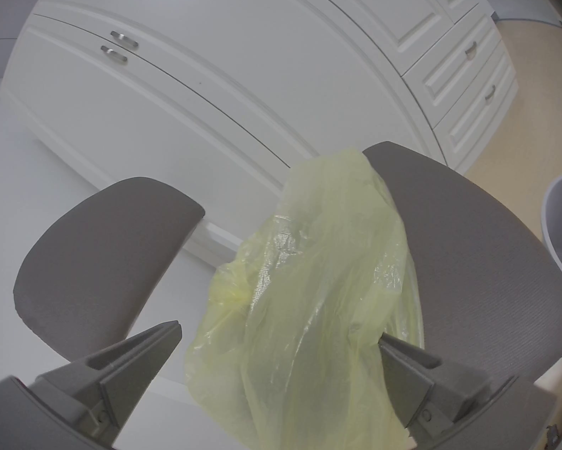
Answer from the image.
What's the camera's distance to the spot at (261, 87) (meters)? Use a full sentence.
The camera is separated from the spot at (261, 87) by 0.363 meters.

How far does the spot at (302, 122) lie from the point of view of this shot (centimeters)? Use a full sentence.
The camera is separated from the spot at (302, 122) by 41.2 centimeters.

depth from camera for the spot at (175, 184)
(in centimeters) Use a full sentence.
From where the picture was taken, the spot at (175, 184) is about 44.2 centimeters away.

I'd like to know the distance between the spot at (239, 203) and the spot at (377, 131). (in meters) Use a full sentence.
The distance from the spot at (239, 203) to the spot at (377, 131) is 0.421 meters.

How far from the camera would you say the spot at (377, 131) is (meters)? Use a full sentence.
The camera sees the spot at (377, 131) at a depth of 0.435 meters.

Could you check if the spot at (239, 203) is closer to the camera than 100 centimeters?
yes

